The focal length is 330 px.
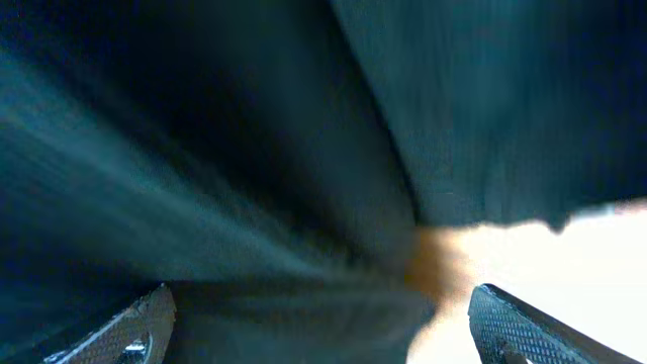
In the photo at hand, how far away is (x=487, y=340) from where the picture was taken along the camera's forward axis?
0.09 meters

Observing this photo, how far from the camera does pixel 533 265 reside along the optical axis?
230 millimetres

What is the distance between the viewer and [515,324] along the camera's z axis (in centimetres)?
7.3

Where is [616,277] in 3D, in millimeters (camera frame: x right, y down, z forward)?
(207, 68, 228)

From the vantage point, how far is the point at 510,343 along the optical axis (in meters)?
0.08

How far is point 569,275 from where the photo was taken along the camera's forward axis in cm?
23.4

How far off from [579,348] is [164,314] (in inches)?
3.75

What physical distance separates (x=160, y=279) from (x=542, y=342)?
3.71 inches

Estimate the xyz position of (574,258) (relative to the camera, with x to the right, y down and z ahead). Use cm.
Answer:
(18.2, 5.6, 23.2)

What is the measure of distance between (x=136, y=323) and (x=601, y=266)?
0.946 feet

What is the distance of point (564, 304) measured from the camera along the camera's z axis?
0.748 ft

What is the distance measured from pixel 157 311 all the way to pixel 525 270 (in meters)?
0.24

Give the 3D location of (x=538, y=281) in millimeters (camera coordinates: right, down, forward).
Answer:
(159, 74, 237)

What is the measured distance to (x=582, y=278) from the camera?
0.760 ft

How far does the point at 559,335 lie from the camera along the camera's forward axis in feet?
0.20

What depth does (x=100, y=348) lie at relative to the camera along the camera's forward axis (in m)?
0.07
